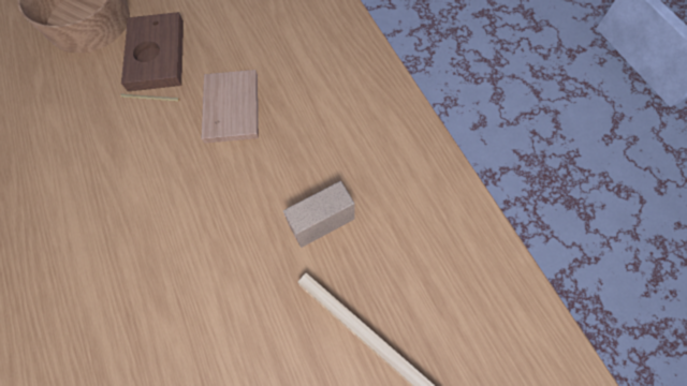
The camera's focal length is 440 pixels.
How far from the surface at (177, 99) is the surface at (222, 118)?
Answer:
62 millimeters
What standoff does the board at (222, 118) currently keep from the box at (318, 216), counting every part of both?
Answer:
103 millimeters
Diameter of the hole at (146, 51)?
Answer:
30 millimeters
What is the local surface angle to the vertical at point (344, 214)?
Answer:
1 degree
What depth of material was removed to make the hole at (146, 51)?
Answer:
11 millimeters
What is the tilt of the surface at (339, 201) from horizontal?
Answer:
0 degrees
